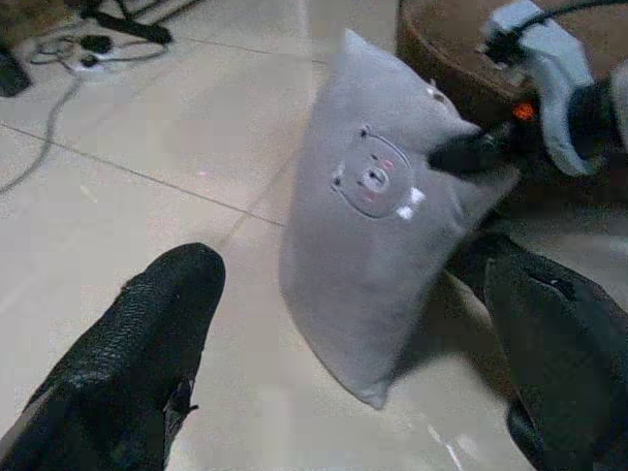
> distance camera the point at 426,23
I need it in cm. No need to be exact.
48 centimetres
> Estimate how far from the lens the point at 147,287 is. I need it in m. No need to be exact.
0.08 metres
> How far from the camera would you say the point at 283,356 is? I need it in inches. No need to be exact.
24 inches
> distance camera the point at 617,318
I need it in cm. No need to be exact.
7 centimetres
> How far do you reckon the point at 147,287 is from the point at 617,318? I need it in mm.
80 millimetres
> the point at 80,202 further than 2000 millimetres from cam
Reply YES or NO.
NO
